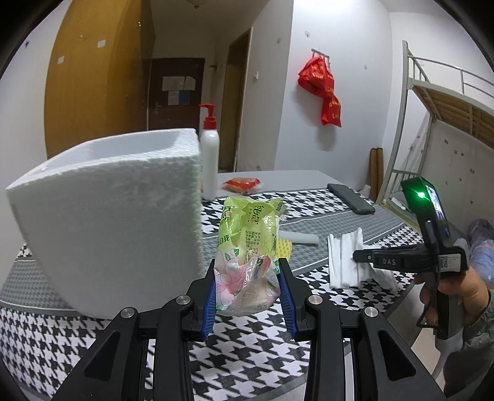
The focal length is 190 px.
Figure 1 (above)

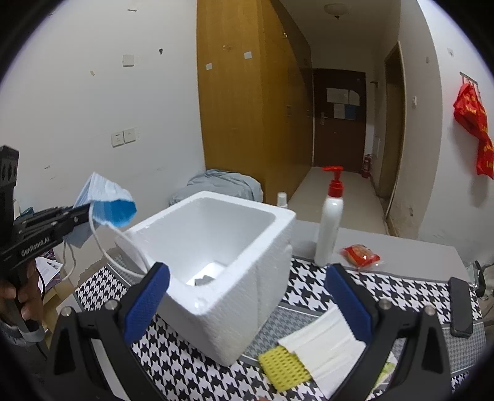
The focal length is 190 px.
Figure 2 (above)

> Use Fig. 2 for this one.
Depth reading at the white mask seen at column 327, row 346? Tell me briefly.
0.191 metres or so.
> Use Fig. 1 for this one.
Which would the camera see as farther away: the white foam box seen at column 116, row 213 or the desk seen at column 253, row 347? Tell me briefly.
The desk is farther.
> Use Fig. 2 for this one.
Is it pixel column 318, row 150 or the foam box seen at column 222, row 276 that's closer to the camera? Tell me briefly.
The foam box seen at column 222, row 276 is closest.
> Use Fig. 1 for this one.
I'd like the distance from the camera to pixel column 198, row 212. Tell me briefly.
0.116 metres.
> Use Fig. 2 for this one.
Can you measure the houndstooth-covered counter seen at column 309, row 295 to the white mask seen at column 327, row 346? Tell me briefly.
Roughly 0.113 metres.
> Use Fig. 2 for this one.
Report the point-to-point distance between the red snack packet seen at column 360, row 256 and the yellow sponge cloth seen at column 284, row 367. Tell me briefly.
Roughly 0.271 metres.
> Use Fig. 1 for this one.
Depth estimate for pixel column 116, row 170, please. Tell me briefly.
Approximately 0.082 metres.
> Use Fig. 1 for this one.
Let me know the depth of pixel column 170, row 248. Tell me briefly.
Roughly 0.117 metres from the viewpoint.
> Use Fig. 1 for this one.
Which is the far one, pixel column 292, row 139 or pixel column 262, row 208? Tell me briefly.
Pixel column 292, row 139, it's more distant.
